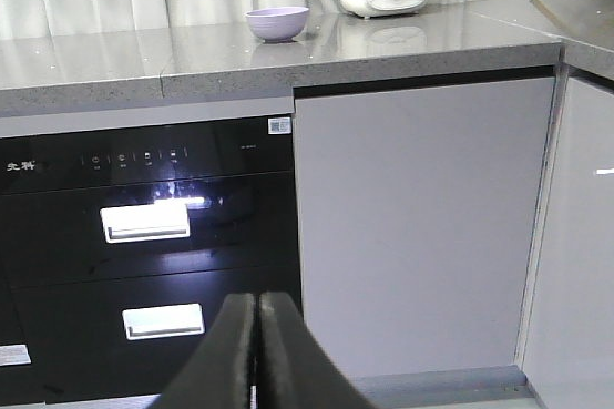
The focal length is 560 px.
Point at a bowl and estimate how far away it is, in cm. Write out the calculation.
Location: (275, 24)
Opposite edges: (248, 24), (305, 24)
Apparent size = 305 - 248 = 57 px
True size: about 11.9 cm
Distance = focal length * true size / apparent size = 560 * 11.9 / 57 = 116.9 cm
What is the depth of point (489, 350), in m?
1.267
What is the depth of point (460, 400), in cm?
134.6
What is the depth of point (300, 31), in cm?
123.1
